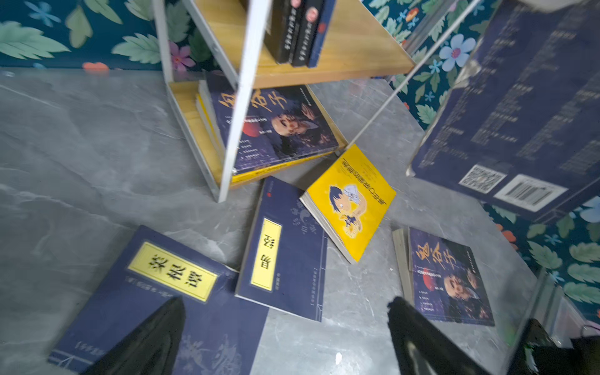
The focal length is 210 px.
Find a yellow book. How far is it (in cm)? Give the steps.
Location: (348, 198)
Edges: (325, 172), (375, 230)
Apparent size = √((375 - 325)² + (230 - 172)²) = 77 px
Real size ≈ 14.2 cm
Distance from the camera = focal length · real size / apparent size = 210 · 14.2 / 77 = 38.7 cm
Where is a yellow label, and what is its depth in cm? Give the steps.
Location: (155, 263)
Edges: (136, 254), (212, 288)
Apparent size = √((212 - 136)² + (288 - 254)²) = 83 px
Real size ≈ 9.3 cm
Distance from the camera = focal length · real size / apparent size = 210 · 9.3 / 83 = 23.5 cm
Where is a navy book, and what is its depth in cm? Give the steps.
Location: (282, 274)
Edges: (277, 309), (303, 205)
Apparent size = √((303 - 277)² + (309 - 205)²) = 107 px
Real size ≈ 15.5 cm
Distance from the camera = focal length · real size / apparent size = 210 · 15.5 / 107 = 30.4 cm
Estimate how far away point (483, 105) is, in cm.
16.7
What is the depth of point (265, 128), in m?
0.334
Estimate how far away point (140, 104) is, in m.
0.347
